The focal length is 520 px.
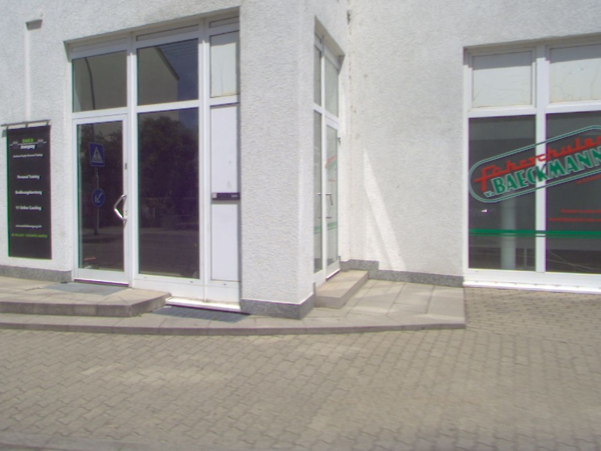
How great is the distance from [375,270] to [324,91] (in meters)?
2.87

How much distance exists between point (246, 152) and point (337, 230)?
280 cm

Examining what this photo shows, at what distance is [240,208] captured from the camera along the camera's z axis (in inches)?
237

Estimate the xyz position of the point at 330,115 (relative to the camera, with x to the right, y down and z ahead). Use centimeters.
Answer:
(43, -163, 813)

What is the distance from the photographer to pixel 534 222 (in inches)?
312

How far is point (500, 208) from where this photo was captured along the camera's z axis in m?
8.01

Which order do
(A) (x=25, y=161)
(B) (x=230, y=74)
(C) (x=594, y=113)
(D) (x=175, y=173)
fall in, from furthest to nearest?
(D) (x=175, y=173), (C) (x=594, y=113), (A) (x=25, y=161), (B) (x=230, y=74)

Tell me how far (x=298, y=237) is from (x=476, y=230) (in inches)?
138

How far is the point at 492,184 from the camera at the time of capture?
26.3 feet

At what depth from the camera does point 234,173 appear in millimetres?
6032

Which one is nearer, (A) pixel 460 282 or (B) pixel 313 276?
(B) pixel 313 276

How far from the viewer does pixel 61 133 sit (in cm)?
679

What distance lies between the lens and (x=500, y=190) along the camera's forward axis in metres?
7.98

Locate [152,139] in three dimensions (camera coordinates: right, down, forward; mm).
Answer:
(-4110, -2291, 14061)

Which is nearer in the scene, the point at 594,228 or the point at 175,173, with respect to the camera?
the point at 594,228

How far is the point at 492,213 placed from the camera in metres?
8.04

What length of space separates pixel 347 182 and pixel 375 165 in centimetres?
54

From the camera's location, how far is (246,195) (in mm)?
5855

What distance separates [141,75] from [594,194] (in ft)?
20.5

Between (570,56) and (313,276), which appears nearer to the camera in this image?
(313,276)

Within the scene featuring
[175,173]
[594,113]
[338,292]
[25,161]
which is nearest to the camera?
[338,292]

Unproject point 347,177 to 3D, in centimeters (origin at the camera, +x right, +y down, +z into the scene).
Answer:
(68, -71, 820)

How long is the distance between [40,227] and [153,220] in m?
3.57
